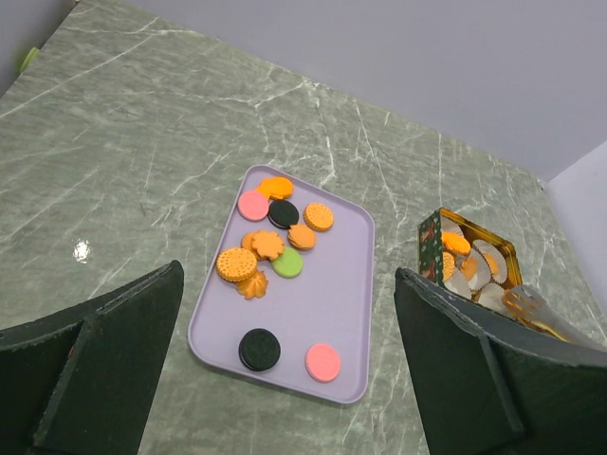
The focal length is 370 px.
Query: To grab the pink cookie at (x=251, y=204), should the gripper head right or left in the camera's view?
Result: left
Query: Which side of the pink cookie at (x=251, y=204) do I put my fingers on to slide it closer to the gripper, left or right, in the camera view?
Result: left
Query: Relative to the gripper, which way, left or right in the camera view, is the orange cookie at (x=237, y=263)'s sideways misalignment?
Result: left
